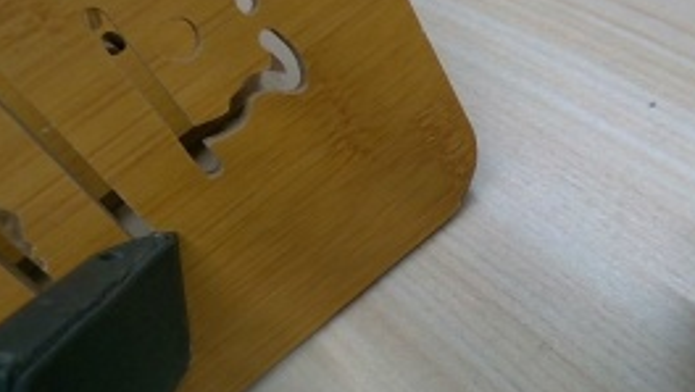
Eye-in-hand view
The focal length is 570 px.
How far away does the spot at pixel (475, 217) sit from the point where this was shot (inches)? 4.6 in
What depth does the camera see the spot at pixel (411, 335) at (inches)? 4.2 in
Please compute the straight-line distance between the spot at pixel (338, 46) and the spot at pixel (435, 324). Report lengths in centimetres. 5.4 cm
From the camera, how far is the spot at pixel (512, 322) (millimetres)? 103 mm
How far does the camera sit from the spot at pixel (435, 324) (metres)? 0.106 m
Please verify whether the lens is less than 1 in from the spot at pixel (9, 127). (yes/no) no
